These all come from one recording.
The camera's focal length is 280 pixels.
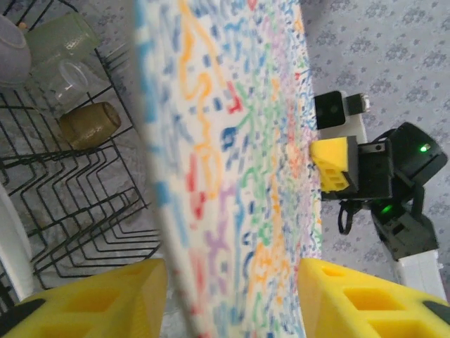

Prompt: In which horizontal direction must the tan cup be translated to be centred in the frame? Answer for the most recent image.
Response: Right

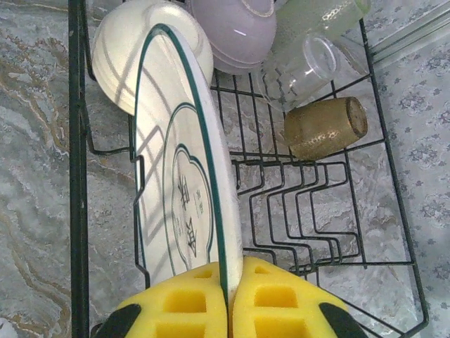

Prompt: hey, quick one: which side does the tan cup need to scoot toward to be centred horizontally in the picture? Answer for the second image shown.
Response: Left

